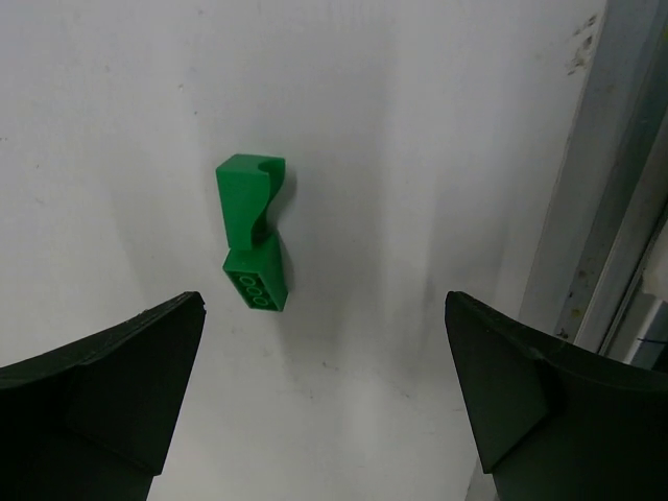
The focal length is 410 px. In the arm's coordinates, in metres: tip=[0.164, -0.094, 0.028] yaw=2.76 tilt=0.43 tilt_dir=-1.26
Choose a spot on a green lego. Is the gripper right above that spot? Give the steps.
Green lego: at (248, 177)
Where the gripper would land: (335, 273)
Error right in the image ≈ -0.023 m
Error up in the image ≈ 0.045 m
Image right, in the arm's axes = (cos(yaw), sin(yaw)) = (cos(2.76), sin(2.76)) = (-0.928, 0.372)
Image up, in the arm's axes = (-sin(yaw), cos(yaw)) = (-0.372, -0.928)
Move = error right × image right + error up × image up = -0.023 × (-0.928, 0.372) + 0.045 × (-0.372, -0.928) = (0.005, -0.050) m
Goal = tip + move = (0.164, -0.094) + (0.005, -0.050) = (0.169, -0.144) m
Length of the move = √(0.005² + (-0.050)²) = 0.050 m
Lined up (within 0.02 m)? 0.050 ≥ 0.02, so no
